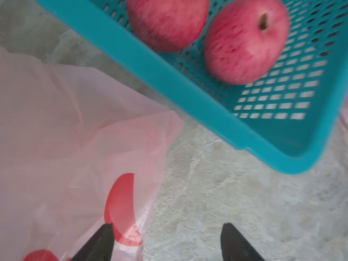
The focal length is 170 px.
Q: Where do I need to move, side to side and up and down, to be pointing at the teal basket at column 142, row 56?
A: Left: 0.6 in, up: 3.1 in
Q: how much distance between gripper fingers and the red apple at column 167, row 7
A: Roughly 5.8 in
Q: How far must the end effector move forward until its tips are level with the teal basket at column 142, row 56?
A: Roughly 1.6 in
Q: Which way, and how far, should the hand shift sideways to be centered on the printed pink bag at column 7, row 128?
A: Left: 5.9 in
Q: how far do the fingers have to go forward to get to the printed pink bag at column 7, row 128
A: Roughly 3.2 in
